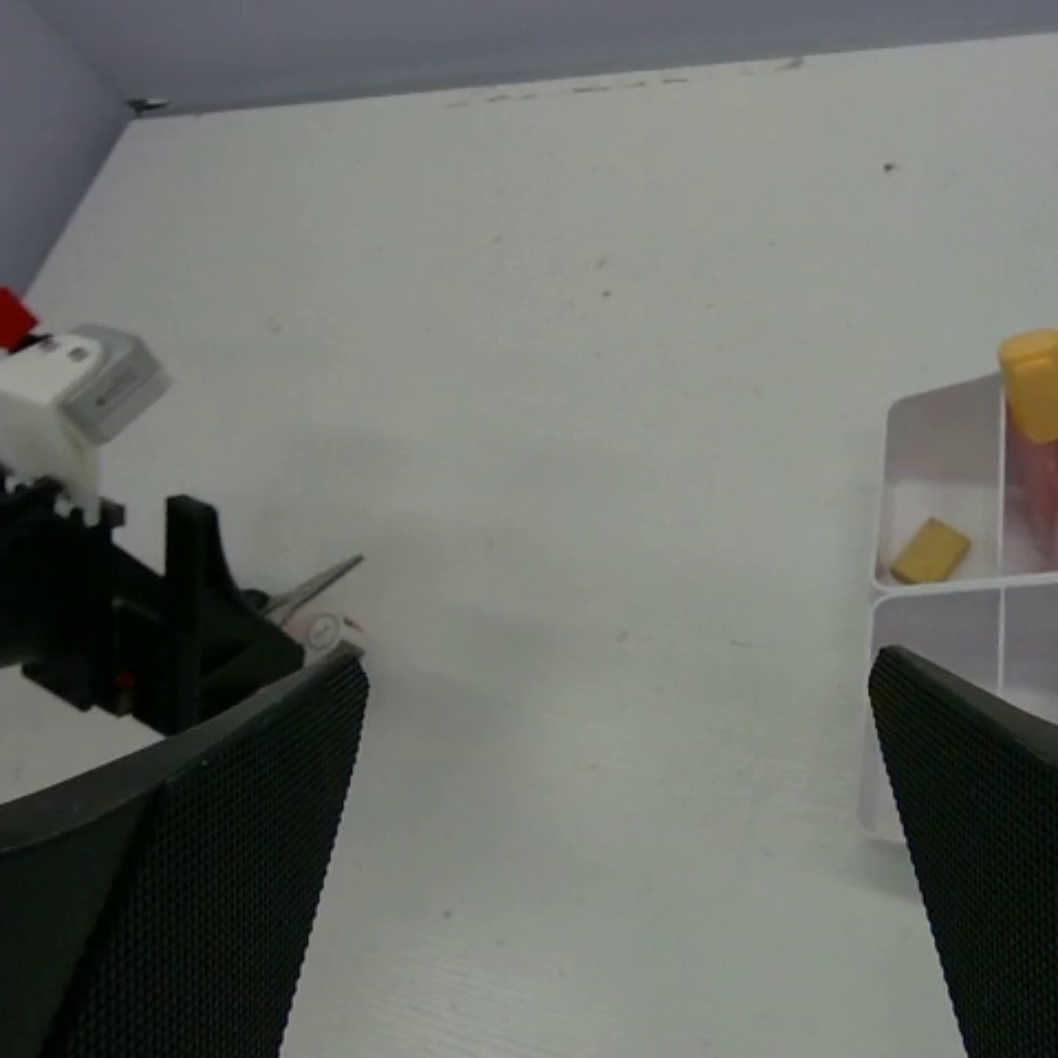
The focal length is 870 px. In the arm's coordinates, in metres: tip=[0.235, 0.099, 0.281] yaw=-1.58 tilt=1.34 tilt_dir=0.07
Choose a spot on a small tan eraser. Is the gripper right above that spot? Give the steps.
Small tan eraser: at (933, 552)
Going straight down, the gripper lands at: (821, 839)
Error right in the picture: about 0.066 m
Error up in the picture: about 0.124 m
Picture right, in the arm's axes = (cos(yaw), sin(yaw)) = (cos(-1.58), sin(-1.58)) = (-0.009, -1.000)
Picture up, in the arm's axes = (-sin(yaw), cos(yaw)) = (1.000, -0.009)
Move = error right * picture right + error up * picture up = 0.066 * (-0.009, -1.000) + 0.124 * (1.000, -0.009) = (0.123, -0.067) m
Target = tip + move = (0.235, 0.099) + (0.123, -0.067) = (0.358, 0.032) m
Length of the move = sqrt(0.123^2 + (-0.067)^2) = 0.140 m
Lined up (within 0.02 m)? 0.140 >= 0.02, so no
